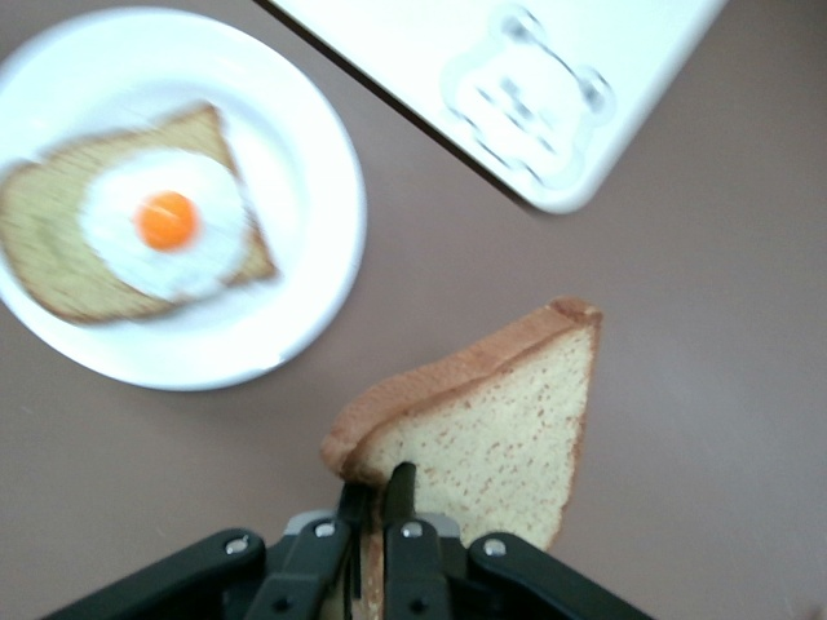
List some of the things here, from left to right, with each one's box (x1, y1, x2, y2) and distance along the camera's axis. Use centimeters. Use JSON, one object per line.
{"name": "white plate", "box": [0, 8, 366, 390], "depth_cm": 32.6}
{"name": "fried egg", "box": [79, 149, 251, 302], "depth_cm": 28.6}

